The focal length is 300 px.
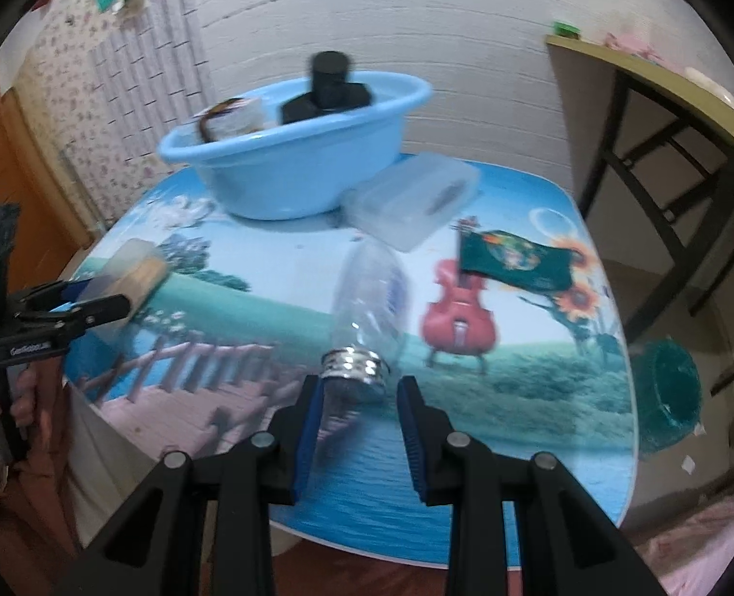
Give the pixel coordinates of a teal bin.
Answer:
(669, 396)

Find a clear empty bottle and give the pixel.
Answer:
(372, 295)

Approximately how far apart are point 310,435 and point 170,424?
0.362 ft

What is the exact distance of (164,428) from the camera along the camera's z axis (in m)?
0.13

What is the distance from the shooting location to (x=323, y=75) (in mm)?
120

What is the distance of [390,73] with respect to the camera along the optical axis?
260mm

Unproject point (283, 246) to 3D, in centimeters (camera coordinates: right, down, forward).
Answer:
(-6.5, -4.0, 22.2)

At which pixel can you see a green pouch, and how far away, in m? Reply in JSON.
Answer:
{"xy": [514, 258], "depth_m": 0.185}

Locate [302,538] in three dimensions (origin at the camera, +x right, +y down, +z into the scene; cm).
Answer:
(-2.8, 10.7, 9.8)

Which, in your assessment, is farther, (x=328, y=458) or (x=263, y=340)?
(x=263, y=340)

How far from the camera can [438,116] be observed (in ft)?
2.09

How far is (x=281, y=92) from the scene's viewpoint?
0.30 m

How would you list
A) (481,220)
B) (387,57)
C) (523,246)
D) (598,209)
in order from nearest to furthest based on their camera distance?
(523,246) → (481,220) → (387,57) → (598,209)

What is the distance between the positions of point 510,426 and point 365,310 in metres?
0.09

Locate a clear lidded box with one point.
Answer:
(413,198)

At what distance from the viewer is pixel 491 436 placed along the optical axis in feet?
0.40

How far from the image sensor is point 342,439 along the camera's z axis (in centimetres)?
12.9

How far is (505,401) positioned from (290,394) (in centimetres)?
11.2

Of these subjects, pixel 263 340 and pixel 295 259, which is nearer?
pixel 263 340

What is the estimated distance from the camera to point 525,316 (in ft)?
0.54

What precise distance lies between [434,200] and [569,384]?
0.490 ft
